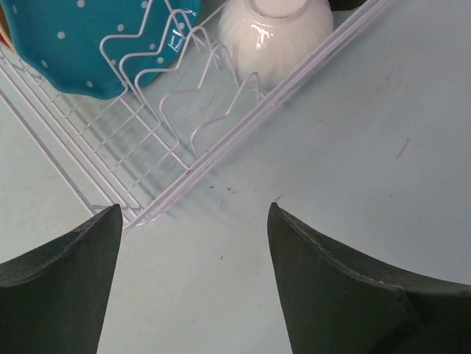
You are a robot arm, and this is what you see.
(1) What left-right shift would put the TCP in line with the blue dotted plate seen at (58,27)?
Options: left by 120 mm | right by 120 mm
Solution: left by 120 mm
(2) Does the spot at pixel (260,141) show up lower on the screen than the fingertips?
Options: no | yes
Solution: no
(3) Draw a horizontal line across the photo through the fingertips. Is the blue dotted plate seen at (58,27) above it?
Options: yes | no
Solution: yes
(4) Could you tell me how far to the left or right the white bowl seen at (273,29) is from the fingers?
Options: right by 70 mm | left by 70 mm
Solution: right by 70 mm
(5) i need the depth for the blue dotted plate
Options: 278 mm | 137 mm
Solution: 278 mm
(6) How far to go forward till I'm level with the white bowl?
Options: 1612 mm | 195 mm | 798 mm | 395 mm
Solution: 195 mm
